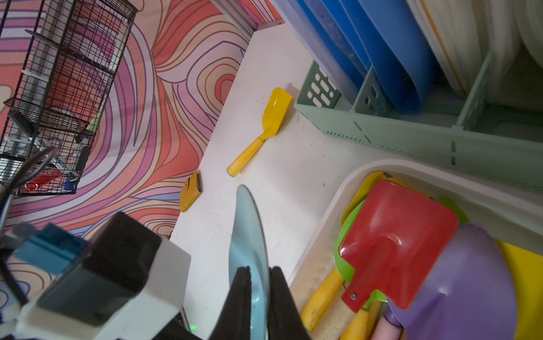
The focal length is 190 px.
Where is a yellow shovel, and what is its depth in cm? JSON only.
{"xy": [280, 98], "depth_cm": 37.7}
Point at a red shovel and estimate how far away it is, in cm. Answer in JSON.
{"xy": [404, 228], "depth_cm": 17.0}
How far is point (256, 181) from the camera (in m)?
0.404
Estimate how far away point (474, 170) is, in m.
0.175
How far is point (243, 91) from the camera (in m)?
0.534
